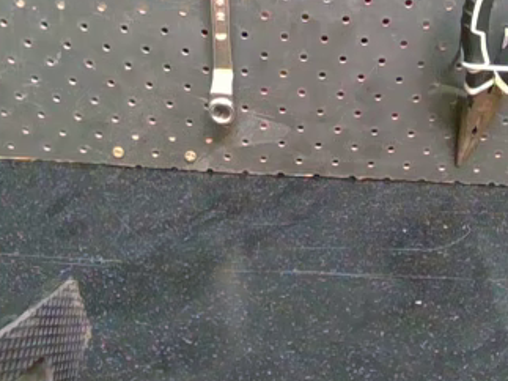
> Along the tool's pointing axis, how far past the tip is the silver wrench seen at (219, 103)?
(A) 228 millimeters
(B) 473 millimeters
A
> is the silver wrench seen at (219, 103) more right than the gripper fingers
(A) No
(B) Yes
A
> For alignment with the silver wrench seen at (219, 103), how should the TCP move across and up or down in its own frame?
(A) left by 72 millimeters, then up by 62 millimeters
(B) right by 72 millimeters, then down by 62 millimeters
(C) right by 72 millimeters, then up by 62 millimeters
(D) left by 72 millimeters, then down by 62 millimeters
D
